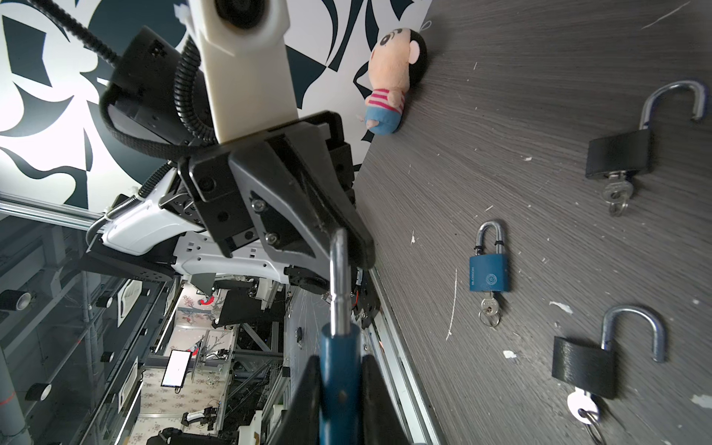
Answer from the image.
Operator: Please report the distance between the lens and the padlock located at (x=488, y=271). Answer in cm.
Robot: 24.8 cm
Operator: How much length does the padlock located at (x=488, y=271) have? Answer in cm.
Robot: 7.3 cm
